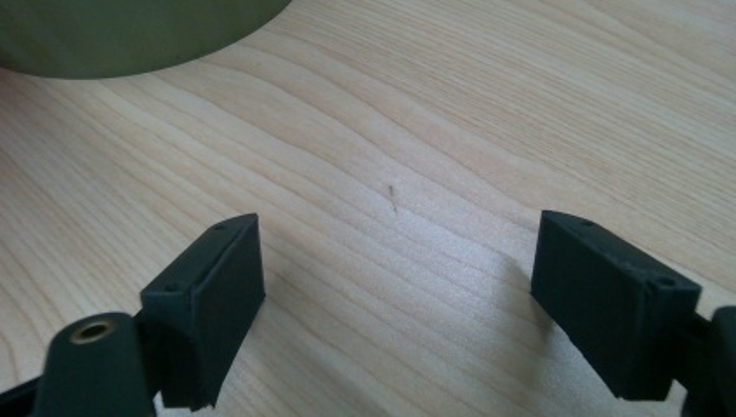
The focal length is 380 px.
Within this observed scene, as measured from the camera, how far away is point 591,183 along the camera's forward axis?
0.397 feet

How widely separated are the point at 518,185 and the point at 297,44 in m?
0.102

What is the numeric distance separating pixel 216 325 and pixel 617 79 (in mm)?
161

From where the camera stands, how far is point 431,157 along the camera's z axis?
12.5 cm

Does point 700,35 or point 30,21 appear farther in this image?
point 700,35

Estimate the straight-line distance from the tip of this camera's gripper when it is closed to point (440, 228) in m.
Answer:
0.013

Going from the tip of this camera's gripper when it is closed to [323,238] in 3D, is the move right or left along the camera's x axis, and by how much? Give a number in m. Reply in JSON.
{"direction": "left", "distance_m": 0.022}

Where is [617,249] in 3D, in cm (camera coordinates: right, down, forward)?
(4.6, 0.8, 6.9)

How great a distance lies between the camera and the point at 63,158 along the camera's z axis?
4.88 inches

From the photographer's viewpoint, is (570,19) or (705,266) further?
(570,19)

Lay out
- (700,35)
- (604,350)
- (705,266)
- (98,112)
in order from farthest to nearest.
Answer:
(700,35) → (98,112) → (705,266) → (604,350)

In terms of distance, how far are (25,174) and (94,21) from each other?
0.054 m

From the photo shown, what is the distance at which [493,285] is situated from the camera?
0.342 feet

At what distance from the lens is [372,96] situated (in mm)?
138

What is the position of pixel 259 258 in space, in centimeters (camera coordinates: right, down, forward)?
(-2.6, 1.2, 9.2)

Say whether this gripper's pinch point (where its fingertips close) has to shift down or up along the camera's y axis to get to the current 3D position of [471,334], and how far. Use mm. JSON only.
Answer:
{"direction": "down", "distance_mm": 26}

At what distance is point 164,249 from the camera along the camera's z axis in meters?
0.109

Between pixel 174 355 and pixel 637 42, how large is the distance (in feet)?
0.636

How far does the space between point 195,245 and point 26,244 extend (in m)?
0.074

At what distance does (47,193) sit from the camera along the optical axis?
0.386ft

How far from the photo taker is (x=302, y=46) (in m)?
0.152

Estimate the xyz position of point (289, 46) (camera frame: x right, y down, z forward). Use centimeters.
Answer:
(-3.2, -6.5, 15.2)

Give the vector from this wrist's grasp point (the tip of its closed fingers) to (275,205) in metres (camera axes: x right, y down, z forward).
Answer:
(-0.037, -0.007, 0.004)

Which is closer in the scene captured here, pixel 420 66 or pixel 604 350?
pixel 604 350

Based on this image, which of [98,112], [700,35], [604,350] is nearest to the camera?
[604,350]

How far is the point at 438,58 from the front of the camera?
149 mm

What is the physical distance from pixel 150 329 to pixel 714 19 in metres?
0.232
